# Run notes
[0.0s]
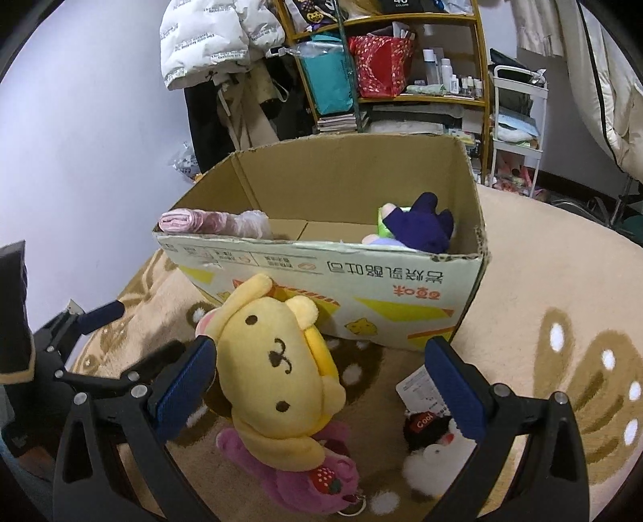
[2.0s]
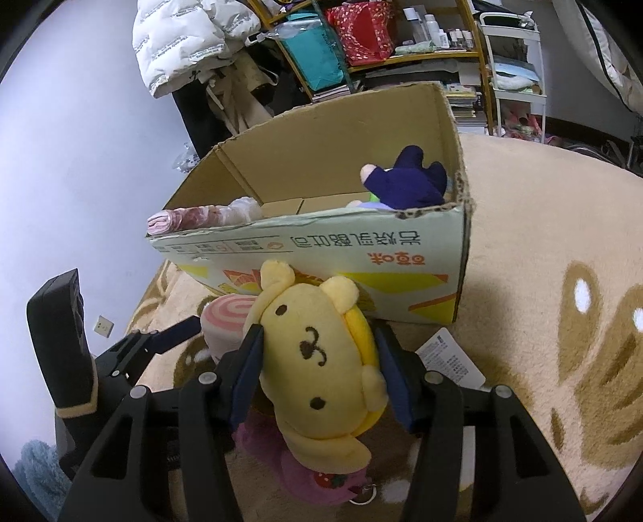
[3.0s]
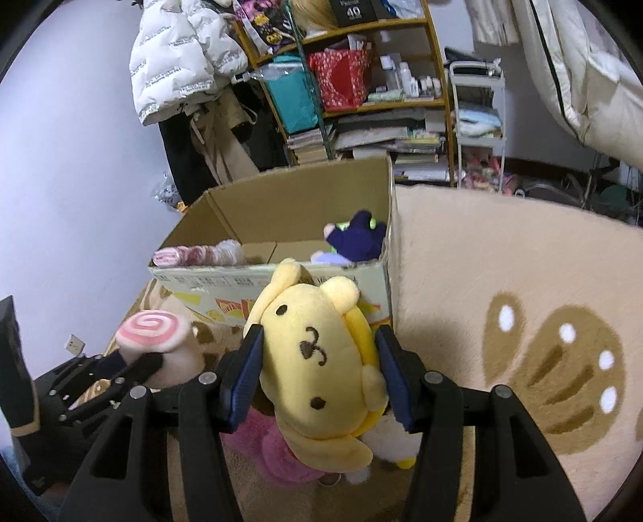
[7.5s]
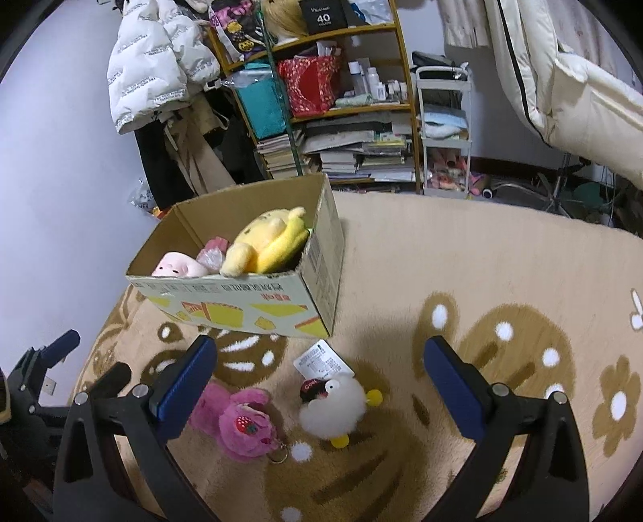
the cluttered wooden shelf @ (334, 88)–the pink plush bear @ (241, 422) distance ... 1038 mm
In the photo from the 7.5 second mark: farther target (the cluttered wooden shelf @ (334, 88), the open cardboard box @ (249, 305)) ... the cluttered wooden shelf
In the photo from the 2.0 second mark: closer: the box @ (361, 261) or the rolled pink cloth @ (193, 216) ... the box
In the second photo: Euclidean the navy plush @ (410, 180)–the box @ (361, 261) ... 64 mm
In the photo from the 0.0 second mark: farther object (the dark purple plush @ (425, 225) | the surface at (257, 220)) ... the surface at (257, 220)
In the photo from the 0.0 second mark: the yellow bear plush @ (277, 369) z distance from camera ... 113 mm
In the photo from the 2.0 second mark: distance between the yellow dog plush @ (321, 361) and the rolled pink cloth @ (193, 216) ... 135 mm
